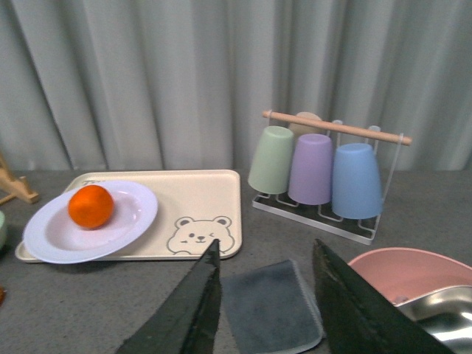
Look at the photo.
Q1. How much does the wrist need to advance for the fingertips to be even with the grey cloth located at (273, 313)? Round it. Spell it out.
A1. seventeen centimetres

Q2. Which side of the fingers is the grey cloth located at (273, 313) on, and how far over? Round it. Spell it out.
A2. four centimetres to the right

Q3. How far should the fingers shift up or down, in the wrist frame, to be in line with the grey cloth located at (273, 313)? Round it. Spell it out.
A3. twenty-eight centimetres down

